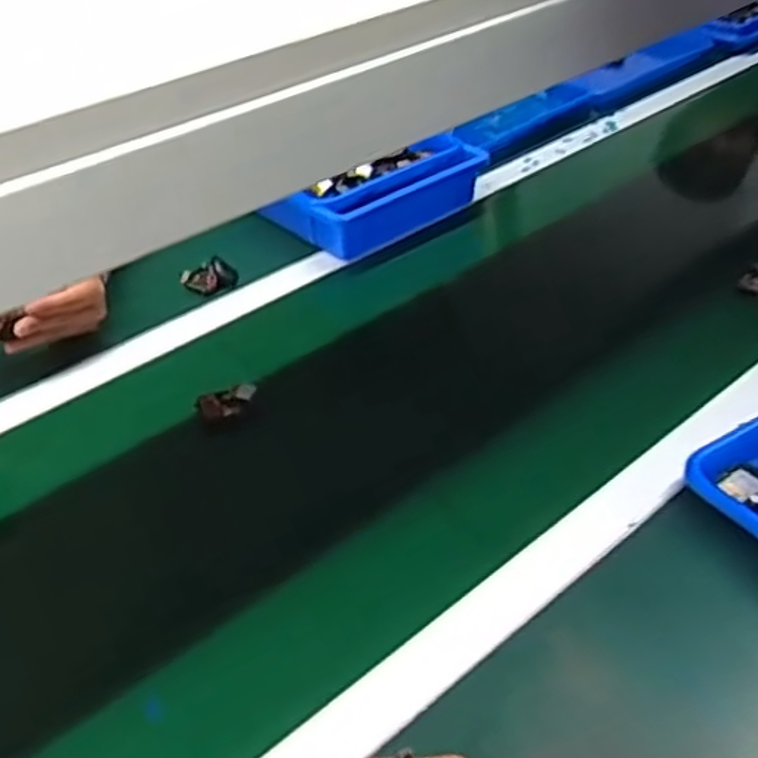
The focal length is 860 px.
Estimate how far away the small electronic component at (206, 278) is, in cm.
96.3
